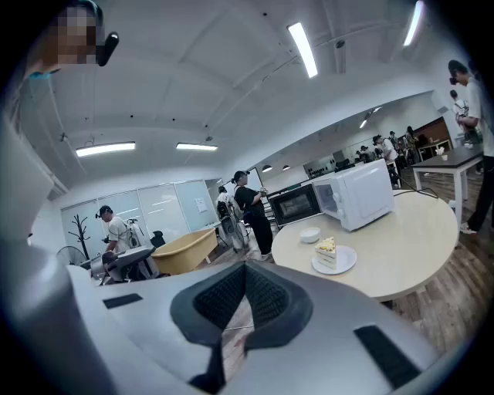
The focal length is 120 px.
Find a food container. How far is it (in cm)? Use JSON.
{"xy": [310, 235], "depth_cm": 47.8}
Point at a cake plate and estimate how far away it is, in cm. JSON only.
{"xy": [333, 258], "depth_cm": 27.9}
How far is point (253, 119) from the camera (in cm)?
336.3
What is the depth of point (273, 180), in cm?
486.0
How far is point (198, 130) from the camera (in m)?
3.14
